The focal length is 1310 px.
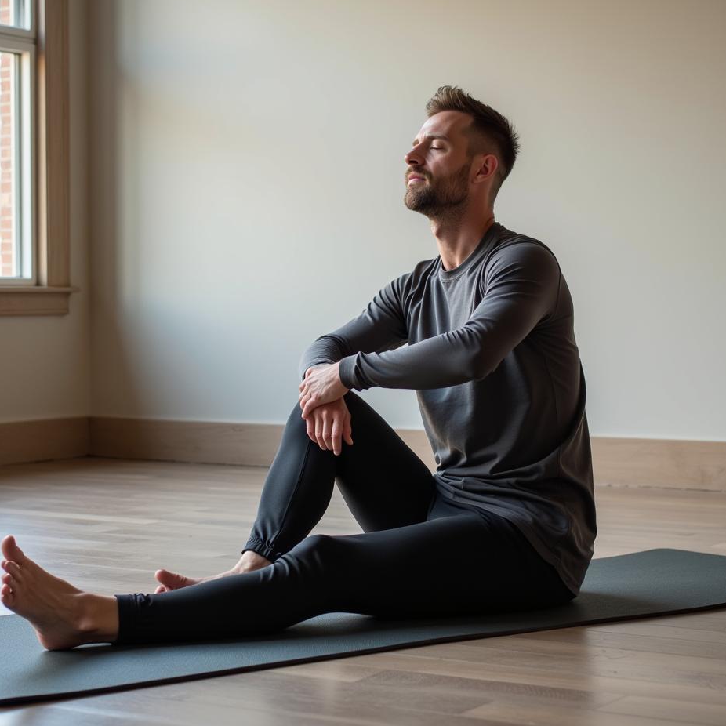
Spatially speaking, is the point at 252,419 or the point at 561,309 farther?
the point at 252,419

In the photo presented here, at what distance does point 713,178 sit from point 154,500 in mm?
2200

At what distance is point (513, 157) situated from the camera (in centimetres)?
264

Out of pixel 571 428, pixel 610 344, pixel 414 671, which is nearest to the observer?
pixel 414 671

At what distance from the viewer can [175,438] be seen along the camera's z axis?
220 inches

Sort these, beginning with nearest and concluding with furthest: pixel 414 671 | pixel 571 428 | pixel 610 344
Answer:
pixel 414 671
pixel 571 428
pixel 610 344

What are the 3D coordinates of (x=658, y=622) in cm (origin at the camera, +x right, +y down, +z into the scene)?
(56, 49, 247)

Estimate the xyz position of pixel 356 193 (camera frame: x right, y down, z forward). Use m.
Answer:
(-0.03, -0.67, 5.16)

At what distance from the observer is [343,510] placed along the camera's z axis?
4.19m

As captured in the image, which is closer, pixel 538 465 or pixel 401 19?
pixel 538 465

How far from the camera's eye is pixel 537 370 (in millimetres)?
2434

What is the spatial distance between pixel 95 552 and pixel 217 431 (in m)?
2.24

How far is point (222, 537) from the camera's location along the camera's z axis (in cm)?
354

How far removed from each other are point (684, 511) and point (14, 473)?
8.43 feet

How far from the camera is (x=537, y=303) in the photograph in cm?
236

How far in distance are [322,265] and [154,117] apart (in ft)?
3.49

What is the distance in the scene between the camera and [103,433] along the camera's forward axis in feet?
19.0

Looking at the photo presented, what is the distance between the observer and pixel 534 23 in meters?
4.79

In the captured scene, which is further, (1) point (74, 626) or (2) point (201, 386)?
(2) point (201, 386)

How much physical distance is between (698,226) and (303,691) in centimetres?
306

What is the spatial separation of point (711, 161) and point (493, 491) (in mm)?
2501

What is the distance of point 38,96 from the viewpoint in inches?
218

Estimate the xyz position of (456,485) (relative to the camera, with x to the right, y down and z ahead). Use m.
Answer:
(0.18, 0.23, 2.49)
